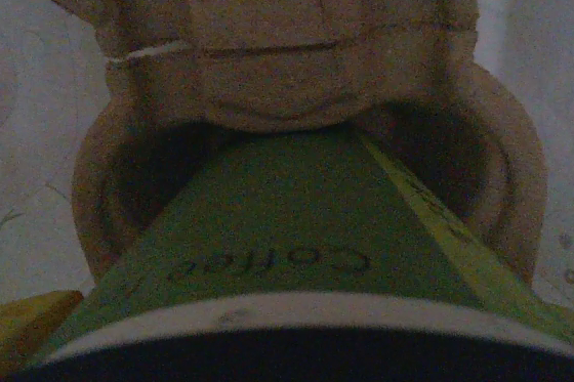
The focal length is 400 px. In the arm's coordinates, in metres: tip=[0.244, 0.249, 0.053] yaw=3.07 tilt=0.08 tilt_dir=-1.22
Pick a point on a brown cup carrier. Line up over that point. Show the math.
Brown cup carrier: at (316, 26)
Going straight down, the gripper lands at: (290, 223)
Offset right in the image ≈ 0.005 m
Offset up in the image ≈ 0.061 m
Image right, in the arm's axes = (cos(yaw), sin(yaw)) = (cos(3.07), sin(3.07)) = (-0.997, 0.072)
Image up, in the arm's axes = (-sin(yaw), cos(yaw)) = (-0.072, -0.997)
Move = offset right × image right + offset up × image up = 0.005 × (-0.997, 0.072) + 0.061 × (-0.072, -0.997) = (-0.009, -0.060) m
New position = tip + move = (0.244, 0.249) + (-0.009, -0.060) = (0.235, 0.189) m
Length of the move = √((-0.009)² + (-0.060)²) = 0.061 m
Lined up already (within 0.02 m)? 0.061 ≥ 0.02, so no
